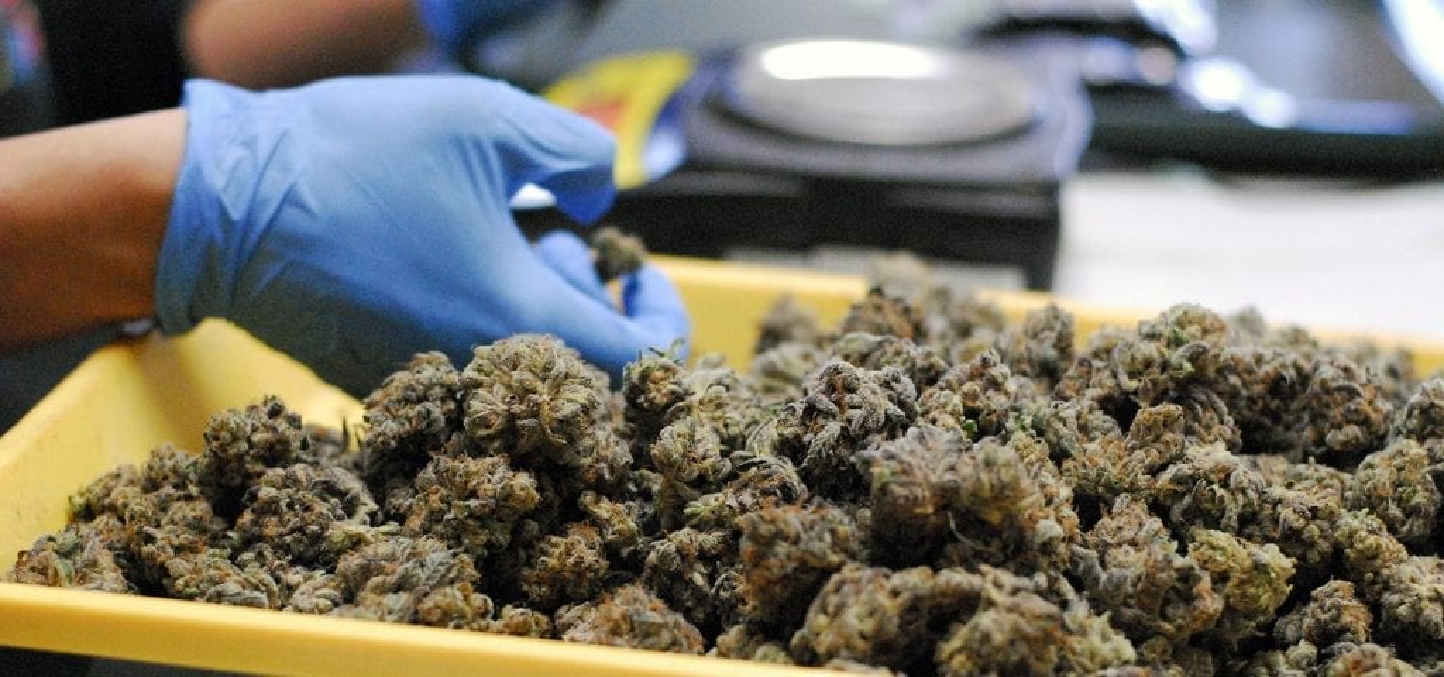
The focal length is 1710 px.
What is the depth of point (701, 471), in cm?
46.4
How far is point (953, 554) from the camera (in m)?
0.427
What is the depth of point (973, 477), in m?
0.418
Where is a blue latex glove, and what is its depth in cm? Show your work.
Position in the image: (395, 227)
Edge pixels: (178, 200), (676, 292)
Size in pixels = √((676 - 178)² + (292 - 200)²) = 506 px
Real size ≈ 16.0 cm
Distance from the camera = focal length × real size / size in pixels = 1710 × 16.0 / 506 = 54.1 cm
